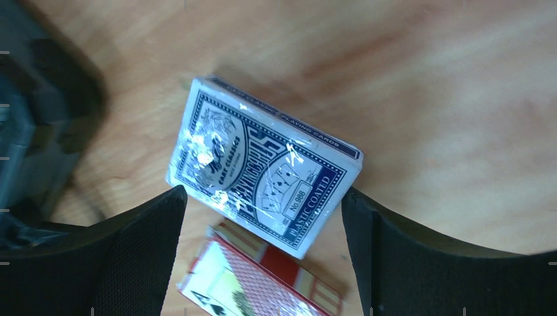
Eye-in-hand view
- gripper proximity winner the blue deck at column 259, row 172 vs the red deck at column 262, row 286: The blue deck.
